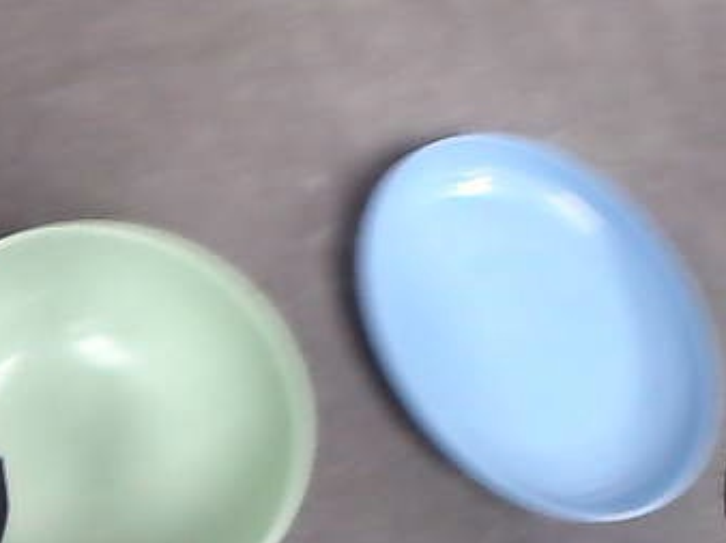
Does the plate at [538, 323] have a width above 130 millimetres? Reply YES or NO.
YES
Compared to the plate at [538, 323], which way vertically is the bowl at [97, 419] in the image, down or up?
down
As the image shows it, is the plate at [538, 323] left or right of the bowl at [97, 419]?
right
